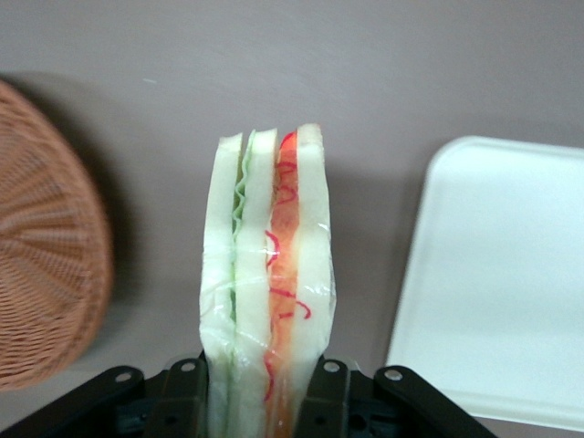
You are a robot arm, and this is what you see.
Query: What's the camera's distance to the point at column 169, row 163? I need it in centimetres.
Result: 31.2cm
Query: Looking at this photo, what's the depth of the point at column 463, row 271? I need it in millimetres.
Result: 321mm
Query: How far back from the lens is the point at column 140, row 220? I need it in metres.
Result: 0.327m
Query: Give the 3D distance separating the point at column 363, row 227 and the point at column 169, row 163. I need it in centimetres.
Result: 18.2cm
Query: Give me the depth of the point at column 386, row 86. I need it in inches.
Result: 11.3in
